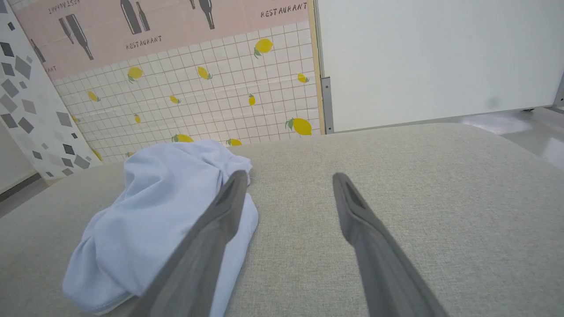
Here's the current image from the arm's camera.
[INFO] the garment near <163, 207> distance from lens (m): 0.257
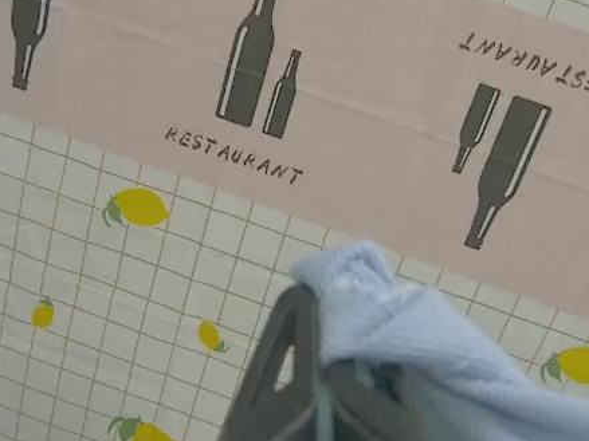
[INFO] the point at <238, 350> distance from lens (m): 0.864
